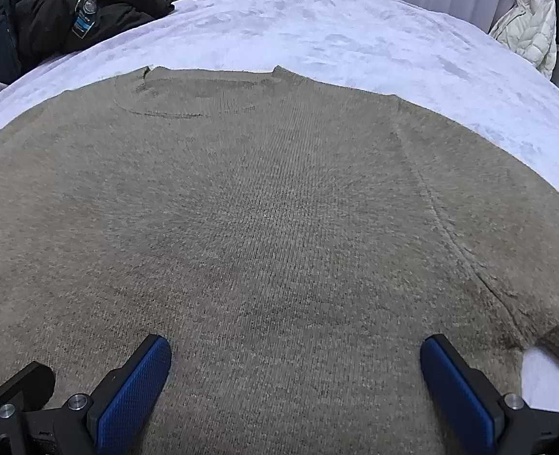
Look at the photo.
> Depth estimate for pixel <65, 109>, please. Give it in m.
About 0.203 meters.
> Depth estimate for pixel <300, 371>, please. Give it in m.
About 0.090 meters.
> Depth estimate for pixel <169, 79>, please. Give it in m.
About 0.230 meters.
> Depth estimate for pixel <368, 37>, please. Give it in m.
About 0.347 meters.
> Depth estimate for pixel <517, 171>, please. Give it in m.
About 0.160 meters.
